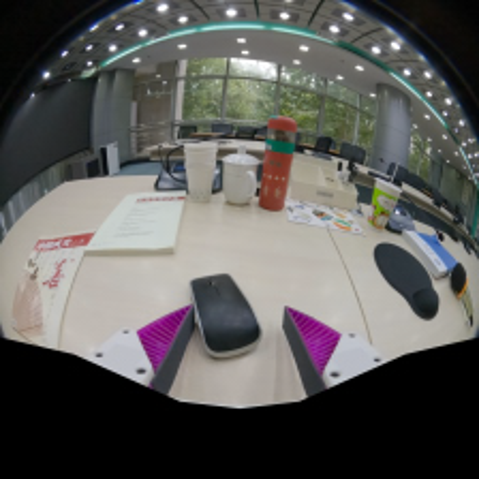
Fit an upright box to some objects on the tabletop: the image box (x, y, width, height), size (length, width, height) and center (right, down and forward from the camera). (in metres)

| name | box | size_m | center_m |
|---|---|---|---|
| black computer mouse | [190, 274, 71, 83] | [0.093, 0.055, 0.031] | [-0.019, 0.081, 0.186] |

